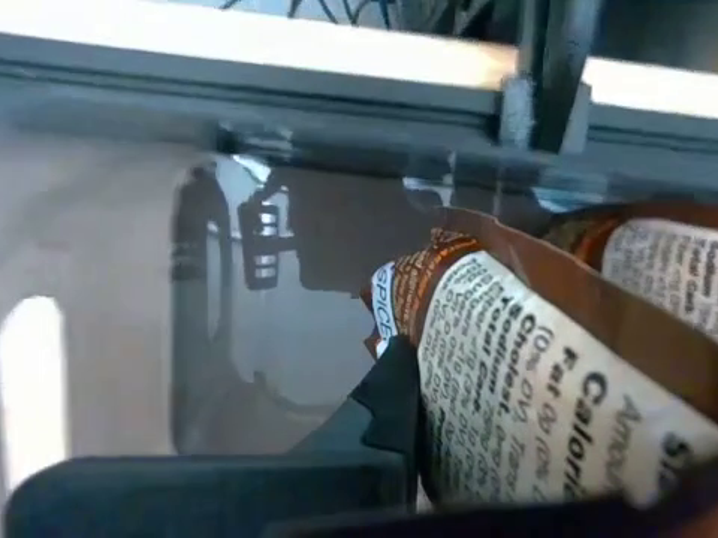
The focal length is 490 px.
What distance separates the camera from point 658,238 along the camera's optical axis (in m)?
0.101

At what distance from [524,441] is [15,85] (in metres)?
0.154

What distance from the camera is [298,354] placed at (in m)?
0.174

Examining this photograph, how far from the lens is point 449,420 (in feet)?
0.247

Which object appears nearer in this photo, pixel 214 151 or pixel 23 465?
pixel 214 151

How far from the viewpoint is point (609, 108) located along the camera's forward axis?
5.21 inches

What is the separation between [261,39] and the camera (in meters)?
0.139

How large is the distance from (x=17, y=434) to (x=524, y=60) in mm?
205

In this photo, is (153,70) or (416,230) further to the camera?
(416,230)

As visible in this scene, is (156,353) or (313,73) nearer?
(313,73)

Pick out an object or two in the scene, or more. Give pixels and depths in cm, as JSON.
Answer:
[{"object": "brown-orange printed packet", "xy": [587, 372], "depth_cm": 5.5}]

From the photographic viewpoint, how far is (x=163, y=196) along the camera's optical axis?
0.159m

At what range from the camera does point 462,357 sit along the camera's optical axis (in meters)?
0.076

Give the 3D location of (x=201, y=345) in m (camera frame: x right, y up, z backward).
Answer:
(-0.054, -0.027, -0.172)

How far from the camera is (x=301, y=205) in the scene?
0.159 meters

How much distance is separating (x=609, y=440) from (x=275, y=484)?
0.115 feet

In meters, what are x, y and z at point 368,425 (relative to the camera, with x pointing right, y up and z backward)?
(0.001, -0.021, -0.065)

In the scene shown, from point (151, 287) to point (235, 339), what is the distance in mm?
32
